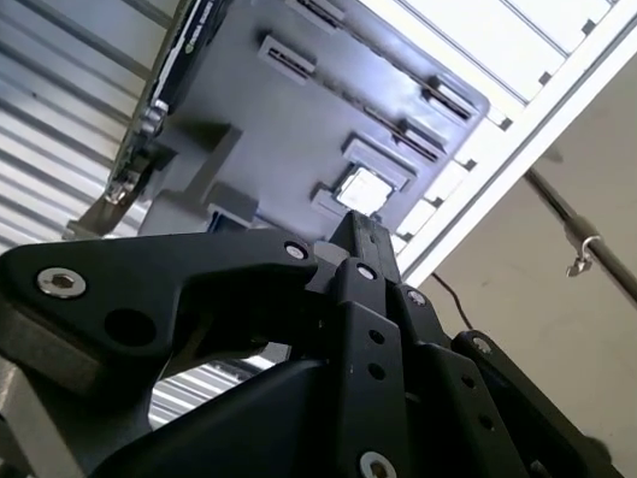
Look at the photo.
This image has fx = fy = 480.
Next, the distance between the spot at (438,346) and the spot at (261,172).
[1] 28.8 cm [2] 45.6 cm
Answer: 1
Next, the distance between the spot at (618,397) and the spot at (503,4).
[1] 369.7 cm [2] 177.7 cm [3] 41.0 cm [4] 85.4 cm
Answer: 2
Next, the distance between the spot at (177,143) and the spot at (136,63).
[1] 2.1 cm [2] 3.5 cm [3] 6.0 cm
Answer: 3
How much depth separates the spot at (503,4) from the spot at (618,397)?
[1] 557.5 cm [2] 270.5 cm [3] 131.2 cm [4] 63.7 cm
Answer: 3
